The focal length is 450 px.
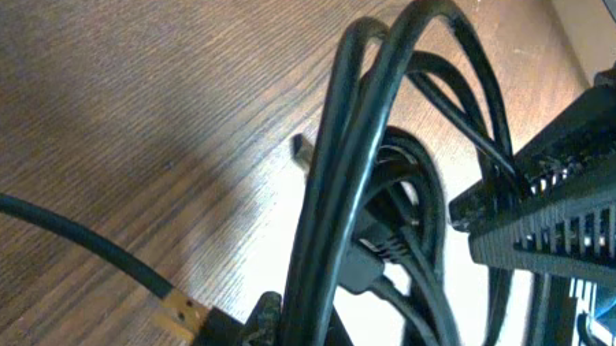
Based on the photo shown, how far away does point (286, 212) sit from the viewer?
0.804 feet

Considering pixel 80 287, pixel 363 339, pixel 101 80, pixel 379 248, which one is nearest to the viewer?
pixel 379 248

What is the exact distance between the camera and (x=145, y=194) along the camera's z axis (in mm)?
194

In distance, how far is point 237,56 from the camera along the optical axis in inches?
9.58

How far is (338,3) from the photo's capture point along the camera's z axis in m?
0.315

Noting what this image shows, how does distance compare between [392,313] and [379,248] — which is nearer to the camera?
[379,248]

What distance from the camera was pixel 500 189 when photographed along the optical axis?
0.174m

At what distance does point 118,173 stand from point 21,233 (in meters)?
0.043

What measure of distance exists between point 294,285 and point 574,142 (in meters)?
0.146

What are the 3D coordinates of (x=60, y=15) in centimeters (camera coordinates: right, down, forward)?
(-10.4, -6.6, 18.3)

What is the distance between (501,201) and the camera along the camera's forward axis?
17.4 cm

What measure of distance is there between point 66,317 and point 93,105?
0.085 m

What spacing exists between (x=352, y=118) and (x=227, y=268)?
15.4 cm

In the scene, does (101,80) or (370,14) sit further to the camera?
(370,14)

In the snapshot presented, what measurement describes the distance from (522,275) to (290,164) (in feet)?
0.949

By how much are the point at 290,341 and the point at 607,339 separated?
19.48 inches

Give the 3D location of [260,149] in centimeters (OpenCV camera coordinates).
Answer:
(-2.6, -1.3, 24.2)

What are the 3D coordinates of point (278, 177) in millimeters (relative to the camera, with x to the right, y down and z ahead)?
(-16, 2, 246)

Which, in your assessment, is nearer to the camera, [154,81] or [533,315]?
[154,81]

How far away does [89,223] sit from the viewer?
17.6 cm

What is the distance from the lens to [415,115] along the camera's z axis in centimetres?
35.3

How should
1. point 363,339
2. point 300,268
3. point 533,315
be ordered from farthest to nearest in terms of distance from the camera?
point 533,315, point 363,339, point 300,268

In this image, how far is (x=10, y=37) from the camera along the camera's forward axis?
16.9 centimetres
